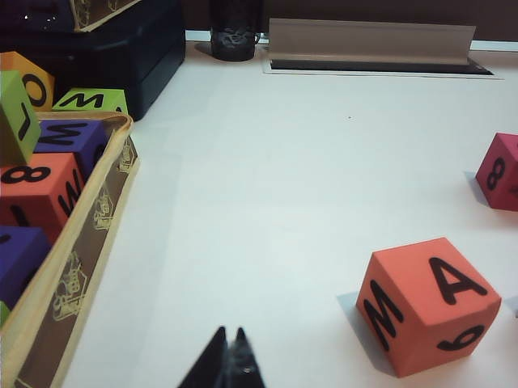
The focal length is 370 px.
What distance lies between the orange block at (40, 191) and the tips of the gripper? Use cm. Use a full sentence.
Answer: The Euclidean distance from the gripper fingertips to the orange block at (40, 191) is 20.3 centimeters.
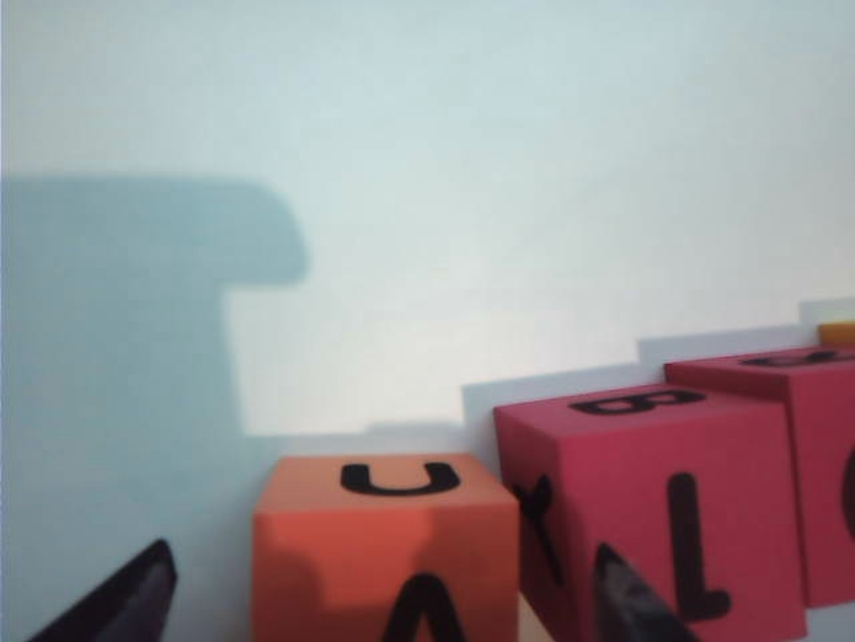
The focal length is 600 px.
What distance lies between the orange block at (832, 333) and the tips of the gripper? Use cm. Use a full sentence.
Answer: The Euclidean distance from the gripper fingertips to the orange block at (832, 333) is 15.5 centimeters.
